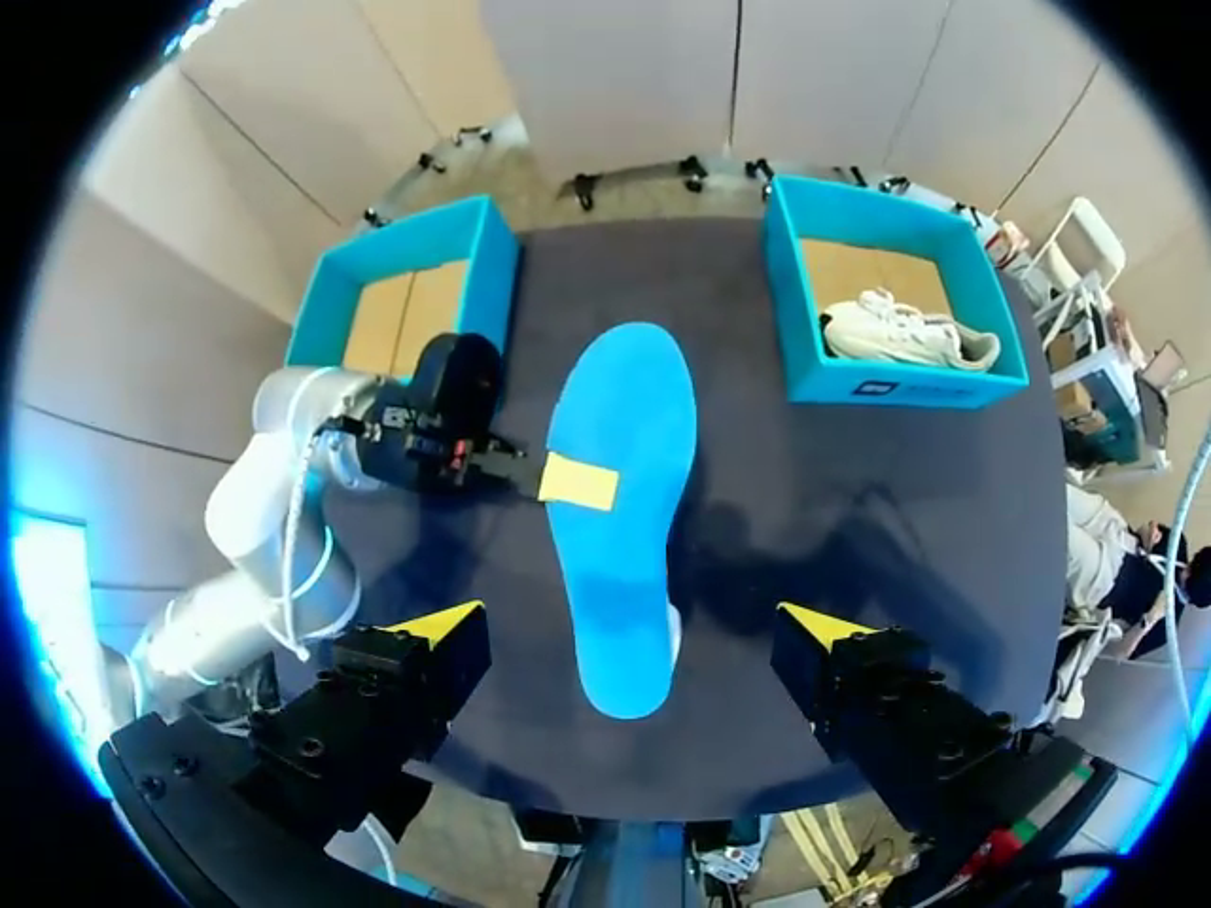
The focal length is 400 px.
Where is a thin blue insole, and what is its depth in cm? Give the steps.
Location: (625, 417)
Opposite edges: (551, 521), (670, 521)
Span in pixels = 670 - 551 = 119 px
Actual span ~ 6.8 cm
Depth = focal length * actual span / span in pixels = 400 * 6.8 / 119 = 22.9 cm
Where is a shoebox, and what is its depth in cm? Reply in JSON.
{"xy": [422, 275], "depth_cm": 60.2}
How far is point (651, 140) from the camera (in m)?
1.234
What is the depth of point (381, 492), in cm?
55.4
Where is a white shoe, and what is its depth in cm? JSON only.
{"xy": [877, 326], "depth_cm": 43.5}
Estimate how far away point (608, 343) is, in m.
0.249
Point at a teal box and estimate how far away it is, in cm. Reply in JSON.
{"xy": [808, 209], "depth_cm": 47.2}
